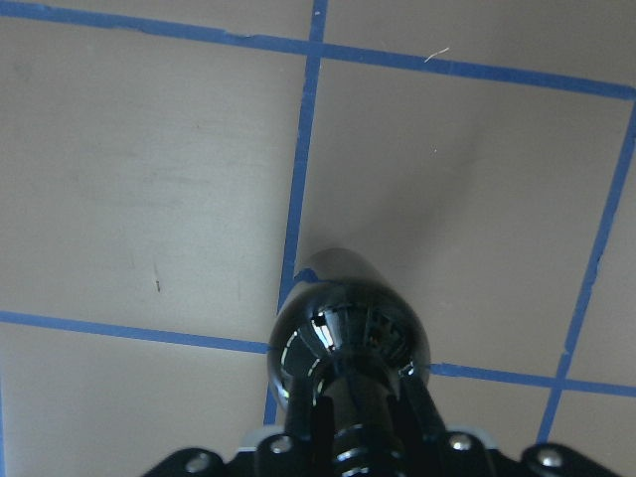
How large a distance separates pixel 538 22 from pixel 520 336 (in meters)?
0.241

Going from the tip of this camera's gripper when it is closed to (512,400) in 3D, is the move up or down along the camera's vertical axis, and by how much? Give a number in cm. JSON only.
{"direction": "down", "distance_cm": 8.2}

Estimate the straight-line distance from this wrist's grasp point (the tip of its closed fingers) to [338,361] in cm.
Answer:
1.9

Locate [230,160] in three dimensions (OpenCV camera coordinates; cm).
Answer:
(-7.0, -5.8, 34.7)

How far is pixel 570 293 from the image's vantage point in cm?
37.1

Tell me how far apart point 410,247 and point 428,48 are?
0.483 ft

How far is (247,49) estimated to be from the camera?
12.89 inches

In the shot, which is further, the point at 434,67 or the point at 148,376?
the point at 148,376

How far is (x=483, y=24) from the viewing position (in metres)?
0.322

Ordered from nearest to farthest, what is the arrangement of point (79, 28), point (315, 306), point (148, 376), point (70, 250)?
1. point (315, 306)
2. point (79, 28)
3. point (70, 250)
4. point (148, 376)

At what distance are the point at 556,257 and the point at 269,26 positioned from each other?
0.279 meters

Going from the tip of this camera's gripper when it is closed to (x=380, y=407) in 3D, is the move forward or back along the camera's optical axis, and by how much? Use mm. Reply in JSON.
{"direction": "back", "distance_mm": 22}

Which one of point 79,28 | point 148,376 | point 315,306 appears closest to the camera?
point 315,306

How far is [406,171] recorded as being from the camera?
0.348 metres

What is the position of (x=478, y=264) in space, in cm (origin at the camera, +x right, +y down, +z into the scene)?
(12.4, 2.2, 36.6)

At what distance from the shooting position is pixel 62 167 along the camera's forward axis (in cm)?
34.9

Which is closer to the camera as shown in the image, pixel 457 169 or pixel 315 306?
pixel 315 306

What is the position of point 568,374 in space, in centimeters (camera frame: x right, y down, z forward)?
(20.9, 11.6, 38.9)

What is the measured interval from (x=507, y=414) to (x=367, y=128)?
273mm

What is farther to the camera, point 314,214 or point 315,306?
point 314,214

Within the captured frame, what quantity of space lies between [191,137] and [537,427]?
37.9cm

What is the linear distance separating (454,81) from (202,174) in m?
0.198

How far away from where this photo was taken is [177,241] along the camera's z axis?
0.363 metres

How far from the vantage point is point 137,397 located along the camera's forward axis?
0.398 meters

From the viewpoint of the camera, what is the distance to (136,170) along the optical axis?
34.9cm

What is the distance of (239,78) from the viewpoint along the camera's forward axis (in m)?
0.332

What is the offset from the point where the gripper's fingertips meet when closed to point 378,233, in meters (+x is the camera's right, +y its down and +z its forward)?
(0.032, -0.062, 0.199)
